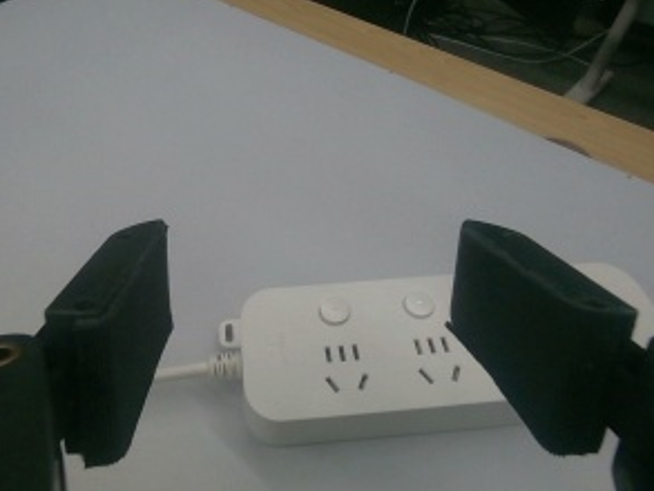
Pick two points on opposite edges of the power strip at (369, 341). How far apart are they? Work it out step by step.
Physical span ≈ 7.2 cm
Endpoints: (364, 281), (377, 437)
Span in pixels = sqrt((377 - 364)^2 + (437 - 281)^2) = 157 px
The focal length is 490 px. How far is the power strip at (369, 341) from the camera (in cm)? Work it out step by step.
Depth = focal length * physical span / span in pixels = 490 * 7.2 / 157 = 22.5 cm
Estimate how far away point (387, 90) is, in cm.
40.9
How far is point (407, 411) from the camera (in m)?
0.205
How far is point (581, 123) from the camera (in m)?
0.400
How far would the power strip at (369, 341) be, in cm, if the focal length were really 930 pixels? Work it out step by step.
Depth = focal length * physical span / span in pixels = 930 * 7.2 / 157 = 42.6 cm
